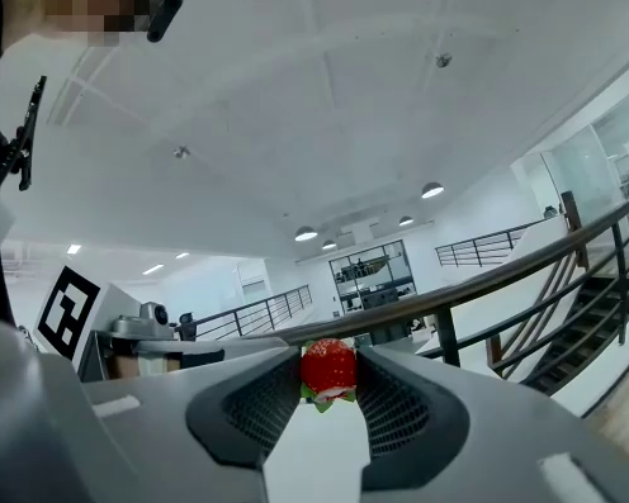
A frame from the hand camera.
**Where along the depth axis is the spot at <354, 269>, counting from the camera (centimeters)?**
About 838.8 centimeters from the camera.

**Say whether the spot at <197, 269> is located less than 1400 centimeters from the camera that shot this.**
Yes

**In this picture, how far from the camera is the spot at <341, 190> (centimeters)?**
544.1 centimeters, roughly.

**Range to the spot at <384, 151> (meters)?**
That's 4.056 meters.

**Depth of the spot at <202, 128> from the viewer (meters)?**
The depth is 2.363 meters.

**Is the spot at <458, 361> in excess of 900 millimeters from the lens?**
No

